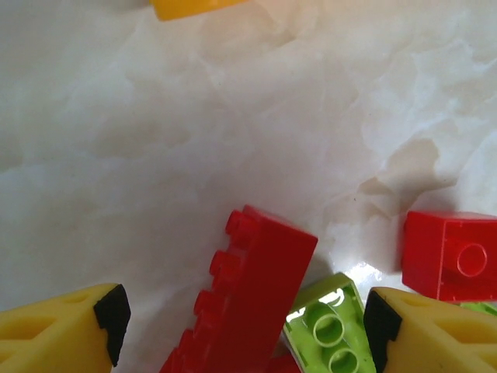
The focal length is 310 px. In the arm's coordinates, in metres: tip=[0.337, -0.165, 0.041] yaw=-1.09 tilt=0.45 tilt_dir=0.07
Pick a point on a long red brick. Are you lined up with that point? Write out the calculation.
Long red brick: at (252, 295)
Where the gripper would land: (245, 300)
Error right in the picture ~ 0.002 m
Error up in the picture ~ 0.002 m
Picture right, in the arm's axes = (cos(yaw), sin(yaw)) = (cos(-1.09), sin(-1.09)) = (0.462, -0.887)
Picture up, in the arm's axes = (-sin(yaw), cos(yaw)) = (0.887, 0.462)
Move = error right * picture right + error up * picture up = 0.002 * (0.462, -0.887) + 0.002 * (0.887, 0.462) = (0.003, -0.001) m
New position = tip + move = (0.337, -0.165) + (0.003, -0.001) = (0.340, -0.166) m
Distance to move = sqrt(0.003**2 + (-0.001)**2) = 0.003 m
Lined up (within 0.02 m)? 0.003 < 0.02, so yes
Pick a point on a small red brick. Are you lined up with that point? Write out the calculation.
Small red brick: at (450, 257)
Where the gripper would land: (245, 300)
Error right in the picture ~ 0.080 m
Error up in the picture ~ 0.008 m
Picture right, in the arm's axes = (cos(yaw), sin(yaw)) = (cos(-1.09), sin(-1.09)) = (0.462, -0.887)
Picture up, in the arm's axes = (-sin(yaw), cos(yaw)) = (0.887, 0.462)
Move = error right * picture right + error up * picture up = 0.080 * (0.462, -0.887) + 0.008 * (0.887, 0.462) = (0.044, -0.067) m
New position = tip + move = (0.337, -0.165) + (0.044, -0.067) = (0.381, -0.232) m
Distance to move = sqrt(0.044**2 + (-0.067)**2) = 0.080 m
Lined up (within 0.02 m)? 0.080 >= 0.02, so no
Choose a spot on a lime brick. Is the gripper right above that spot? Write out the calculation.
Lime brick: at (330, 325)
Where the gripper would land: (245, 300)
Error right in the picture ~ 0.037 m
Error up in the picture ~ -0.020 m
Picture right, in the arm's axes = (cos(yaw), sin(yaw)) = (cos(-1.09), sin(-1.09)) = (0.462, -0.887)
Picture up, in the arm's axes = (-sin(yaw), cos(yaw)) = (0.887, 0.462)
Move = error right * picture right + error up * picture up = 0.037 * (0.462, -0.887) + (-0.020) * (0.887, 0.462) = (-0.001, -0.042) m
New position = tip + move = (0.337, -0.165) + (-0.001, -0.042) = (0.336, -0.207) m
Distance to move = sqrt((-0.001)**2 + (-0.042)**2) = 0.042 m
Lined up (within 0.02 m)? 0.042 >= 0.02, so no
